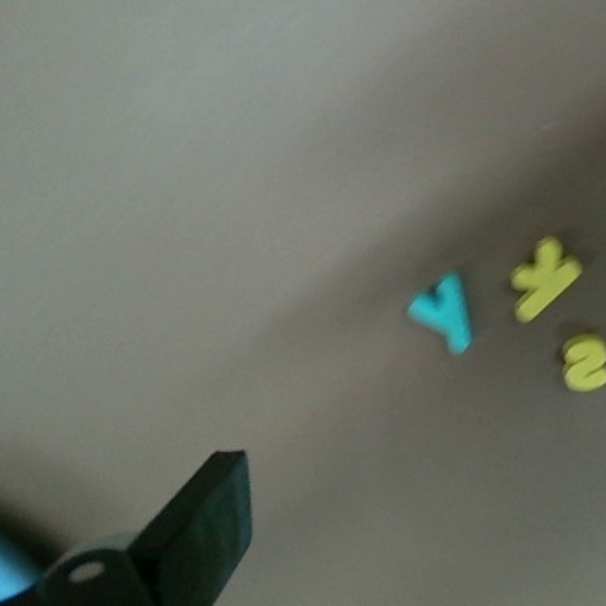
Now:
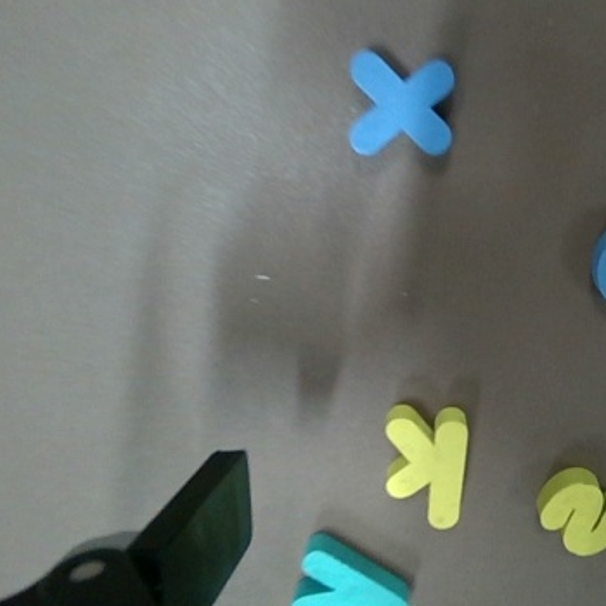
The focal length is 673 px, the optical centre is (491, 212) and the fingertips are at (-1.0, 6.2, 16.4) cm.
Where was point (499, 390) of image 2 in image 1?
[600, 269]
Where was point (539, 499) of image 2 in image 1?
[568, 342]
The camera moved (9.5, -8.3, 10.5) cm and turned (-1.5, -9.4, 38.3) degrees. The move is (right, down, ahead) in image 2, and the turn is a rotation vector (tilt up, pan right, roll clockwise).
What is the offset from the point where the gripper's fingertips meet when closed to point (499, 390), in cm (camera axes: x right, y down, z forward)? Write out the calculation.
Same point in image 1: (600, 269)
Lens distortion: small
Without the rotation = (600, 269) rotated by (1.5, 9.4, -38.3) degrees = (716, 135)
Parallax in y = 135 - 390 = -255 px
Pixels from centre = 135 - 212 = -77 px
Depth = (focal length · move down - pixels from centre · move ahead) / parallax = (673 · (-8.3) - (-77) · 10.5) / (-255) = (-5585.9 - (-808.5)) / (-255) = -4777.4 / (-255) = 18.7 cm
Right of the camera = (x - centre x) · depth / focal length = (499 - 491) · 18.7 / 673 = 0.2 cm
Down from the camera = (y - centre y) · depth / focal length = (390 - 212) · 18.7 / 673 = 4.9 cm
Offset = (right, down, depth) - fingertips = (0.2, 4.9, 18.7) - (-1.0, 6.2, 16.4) = (1.2, -1.3, 2.3) cm
Is that point where the fingertips would close? no
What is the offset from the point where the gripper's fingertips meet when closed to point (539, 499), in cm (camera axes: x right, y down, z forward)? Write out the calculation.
Same point in image 1: (568, 342)
Lens distortion: small
Without the rotation = (568, 342) rotated by (1.5, 9.4, -38.3) degrees = (736, 215)
Parallax in y = 215 - 499 = -284 px
Pixels from centre = 215 - 212 = 3 px
Depth = (focal length · move down - pixels from centre · move ahead) / parallax = (673 · (-8.3) - 3 · 10.5) / (-284) = (-5585.9 - 31.5) / (-284) = -5617.4 / (-284) = 19.8 cm
Right of the camera = (x - centre x) · depth / focal length = (539 - 491) · 19.8 / 673 = 1.4 cm
Down from the camera = (y - centre y) · depth / focal length = (499 - 212) · 19.8 / 673 = 8.4 cm
Offset = (right, down, depth) - fingertips = (1.4, 8.4, 19.8) - (-1.0, 6.2, 16.4) = (2.4, 2.2, 3.4) cm
Is that point where the fingertips would close? no
